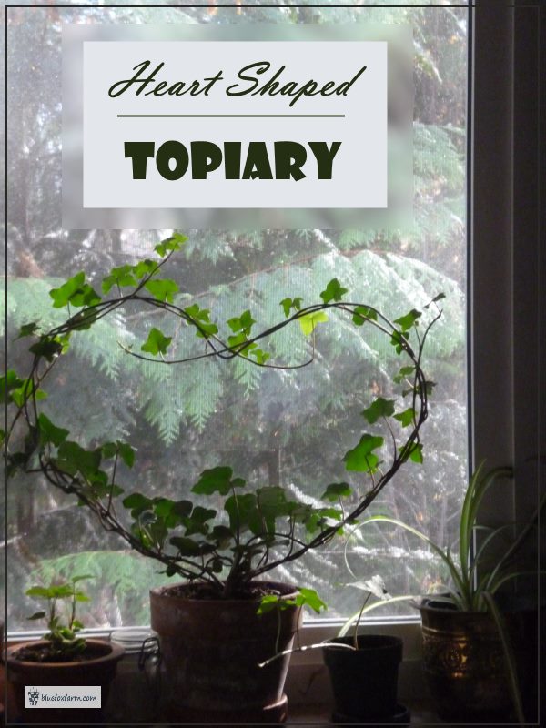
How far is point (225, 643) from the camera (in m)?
1.505
